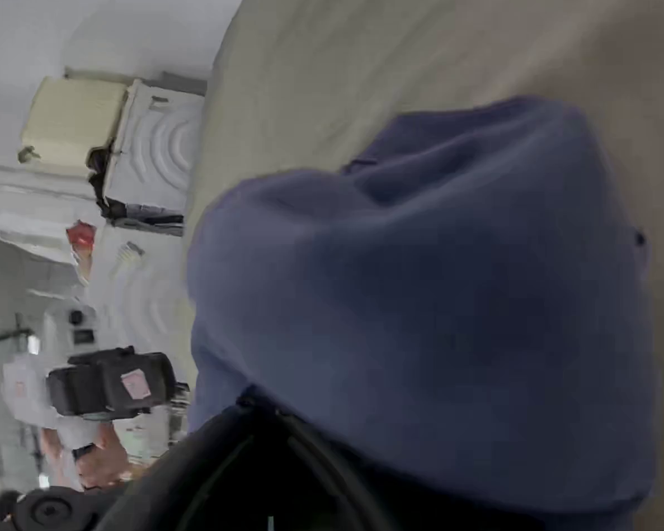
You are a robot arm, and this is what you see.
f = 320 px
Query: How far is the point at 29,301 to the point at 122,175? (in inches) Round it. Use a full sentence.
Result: Taking depth into account, the point at 29,301 and the point at 122,175 are 119 in apart.
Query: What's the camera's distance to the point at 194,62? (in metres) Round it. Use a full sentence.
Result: Seen from the camera, the point at 194,62 lies at a depth of 1.09 m.
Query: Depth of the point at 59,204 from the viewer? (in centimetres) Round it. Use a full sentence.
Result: Measured from the camera, the point at 59,204 is 155 cm away.
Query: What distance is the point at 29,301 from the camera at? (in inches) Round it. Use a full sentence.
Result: Seen from the camera, the point at 29,301 lies at a depth of 96 in.
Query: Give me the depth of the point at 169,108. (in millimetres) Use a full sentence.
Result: From the viewpoint of this photo, the point at 169,108 is 1137 mm away.
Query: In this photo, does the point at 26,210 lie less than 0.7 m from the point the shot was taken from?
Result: no
